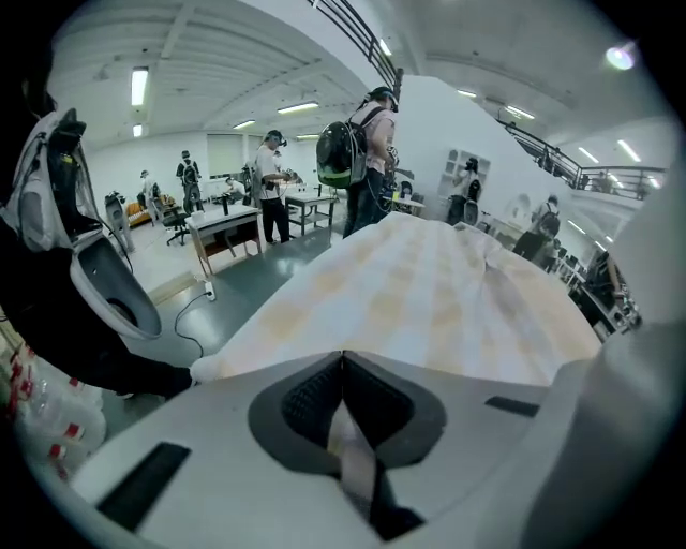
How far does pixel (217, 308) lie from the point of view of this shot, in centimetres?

102cm

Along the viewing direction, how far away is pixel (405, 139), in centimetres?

312cm

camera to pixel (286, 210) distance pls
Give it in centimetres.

214cm

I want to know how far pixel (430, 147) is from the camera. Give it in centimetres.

290cm

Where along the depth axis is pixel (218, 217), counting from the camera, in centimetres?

115cm

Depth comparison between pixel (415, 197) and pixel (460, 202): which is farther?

pixel (415, 197)

